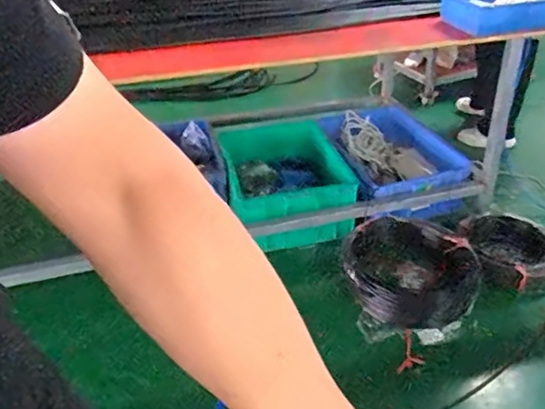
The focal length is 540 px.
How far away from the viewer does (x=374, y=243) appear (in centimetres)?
176.2

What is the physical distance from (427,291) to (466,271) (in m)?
0.14

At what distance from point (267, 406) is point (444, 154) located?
1.86m

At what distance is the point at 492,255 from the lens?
1642 mm

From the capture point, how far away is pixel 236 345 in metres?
0.34

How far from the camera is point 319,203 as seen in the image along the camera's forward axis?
6.164 feet

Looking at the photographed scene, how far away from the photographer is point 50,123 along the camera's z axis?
300 millimetres

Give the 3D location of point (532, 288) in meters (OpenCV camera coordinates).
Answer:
(0.766, 0.247, 1.556)

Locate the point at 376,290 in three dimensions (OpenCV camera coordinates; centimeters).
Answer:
(30.9, 25.2, 158.5)

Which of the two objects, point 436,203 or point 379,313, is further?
point 436,203

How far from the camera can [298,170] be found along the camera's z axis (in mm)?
2037

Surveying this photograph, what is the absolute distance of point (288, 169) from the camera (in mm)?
2075

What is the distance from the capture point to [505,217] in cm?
176.7

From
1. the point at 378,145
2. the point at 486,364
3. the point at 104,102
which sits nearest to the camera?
the point at 104,102

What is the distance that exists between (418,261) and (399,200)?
0.26 m

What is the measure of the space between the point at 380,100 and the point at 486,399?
144.3 cm

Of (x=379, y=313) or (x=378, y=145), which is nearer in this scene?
(x=379, y=313)

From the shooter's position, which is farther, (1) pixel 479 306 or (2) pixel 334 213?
(2) pixel 334 213

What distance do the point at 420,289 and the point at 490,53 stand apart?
1.34 metres

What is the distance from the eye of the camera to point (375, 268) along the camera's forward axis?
169.3cm

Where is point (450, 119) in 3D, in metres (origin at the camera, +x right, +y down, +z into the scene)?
(0.895, -0.427, 2.659)

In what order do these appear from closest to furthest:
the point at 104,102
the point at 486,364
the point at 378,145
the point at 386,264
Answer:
the point at 104,102 < the point at 486,364 < the point at 386,264 < the point at 378,145
